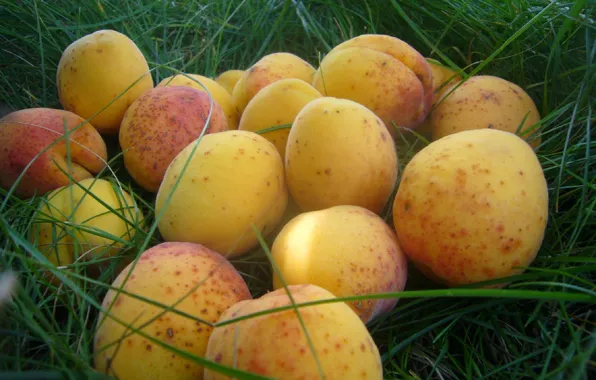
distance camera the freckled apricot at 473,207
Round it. 0.24 m
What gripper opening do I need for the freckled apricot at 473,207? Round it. 0.05 m
